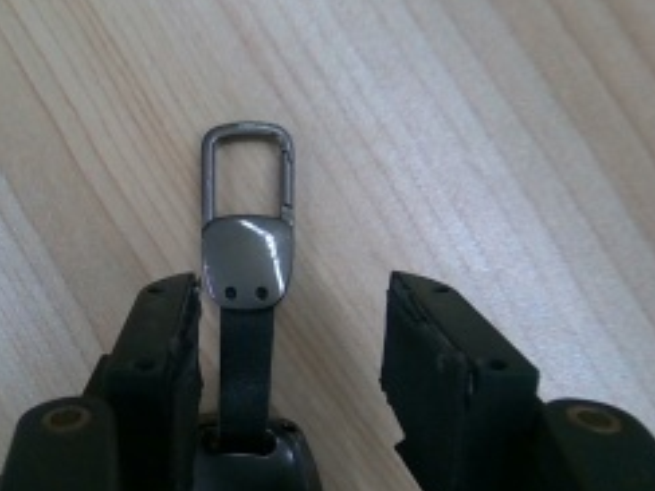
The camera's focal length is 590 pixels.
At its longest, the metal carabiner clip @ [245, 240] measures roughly 4.3 centimetres.
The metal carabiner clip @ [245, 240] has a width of 2.1 centimetres.
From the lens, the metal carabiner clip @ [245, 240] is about 13.0 centimetres away.
